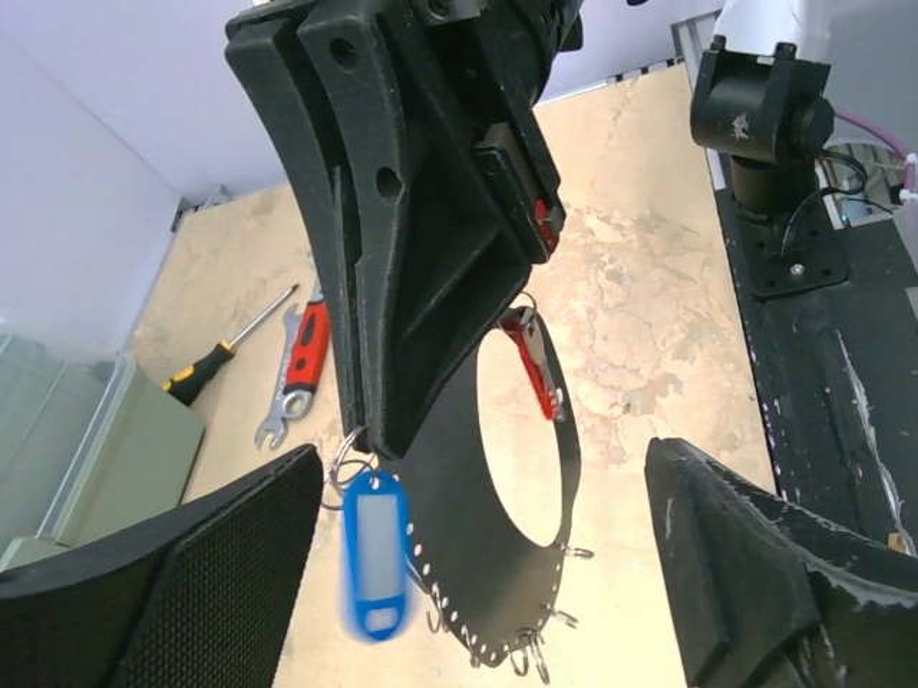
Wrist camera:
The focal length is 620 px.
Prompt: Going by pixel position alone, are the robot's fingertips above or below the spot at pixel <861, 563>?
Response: Above.

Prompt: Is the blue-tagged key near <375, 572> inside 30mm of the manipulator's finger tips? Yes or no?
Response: No.

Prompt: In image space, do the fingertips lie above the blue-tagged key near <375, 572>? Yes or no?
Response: Yes.

